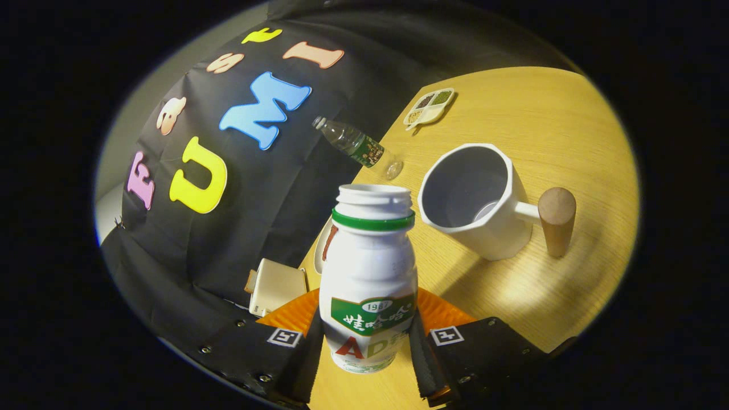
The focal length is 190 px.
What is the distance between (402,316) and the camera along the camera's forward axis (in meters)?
0.088

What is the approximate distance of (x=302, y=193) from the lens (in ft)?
2.128

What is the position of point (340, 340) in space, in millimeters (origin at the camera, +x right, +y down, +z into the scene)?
(-19, 92, 89)

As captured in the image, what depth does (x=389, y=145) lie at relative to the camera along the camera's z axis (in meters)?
0.547

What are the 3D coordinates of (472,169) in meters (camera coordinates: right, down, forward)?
(0.099, -0.048, 0.158)

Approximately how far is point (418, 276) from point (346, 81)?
774mm

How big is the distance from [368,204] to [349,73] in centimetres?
78.5

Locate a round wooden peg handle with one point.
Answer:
[558, 218]

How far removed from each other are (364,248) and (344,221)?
17mm

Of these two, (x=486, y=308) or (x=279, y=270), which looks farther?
(x=279, y=270)

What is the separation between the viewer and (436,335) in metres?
0.064

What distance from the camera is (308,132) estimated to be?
0.588m

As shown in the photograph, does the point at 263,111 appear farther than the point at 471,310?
Yes

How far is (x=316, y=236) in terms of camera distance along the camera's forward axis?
71.8cm

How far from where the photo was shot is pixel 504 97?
23.2cm

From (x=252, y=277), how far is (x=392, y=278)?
1.706 feet

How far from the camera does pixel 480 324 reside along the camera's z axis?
64mm

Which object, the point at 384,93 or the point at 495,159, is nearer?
the point at 495,159
